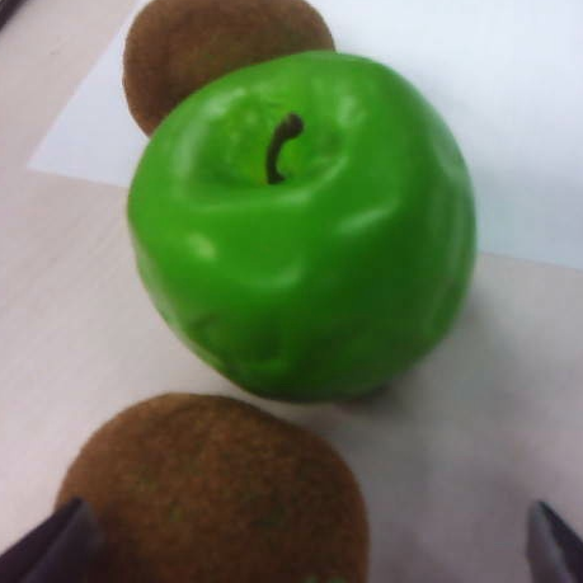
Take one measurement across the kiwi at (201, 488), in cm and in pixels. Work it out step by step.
Real span ≈ 5.6 cm
Opposite edges: (61, 488), (358, 488)
Span in the image = 358 - 61 = 297 px
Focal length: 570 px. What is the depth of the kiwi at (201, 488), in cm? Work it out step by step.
Depth = focal length × real span / span in the image = 570 × 5.6 / 297 = 10.7 cm
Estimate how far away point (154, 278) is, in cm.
11.8
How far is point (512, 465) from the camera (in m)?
0.143
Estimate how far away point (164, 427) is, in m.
0.112
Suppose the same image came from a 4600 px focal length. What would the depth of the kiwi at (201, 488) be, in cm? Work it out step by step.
Depth = focal length × real span / span in the image = 4600 × 5.6 / 297 = 86.7 cm
